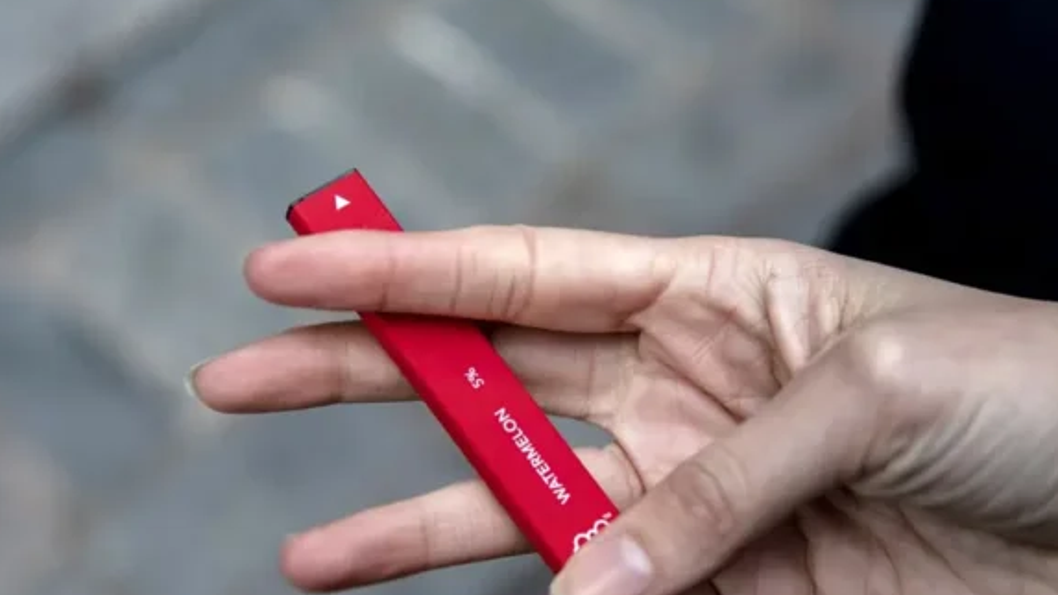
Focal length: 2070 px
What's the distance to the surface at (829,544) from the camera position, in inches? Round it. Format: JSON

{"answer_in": 15}

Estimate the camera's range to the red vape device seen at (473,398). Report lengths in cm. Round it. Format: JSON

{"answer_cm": 37}

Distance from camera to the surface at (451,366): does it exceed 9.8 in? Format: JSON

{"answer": true}

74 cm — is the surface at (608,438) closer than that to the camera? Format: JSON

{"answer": true}

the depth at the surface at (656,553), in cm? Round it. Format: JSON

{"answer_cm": 33}

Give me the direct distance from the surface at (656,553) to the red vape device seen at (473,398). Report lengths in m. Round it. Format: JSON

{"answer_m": 0.05}

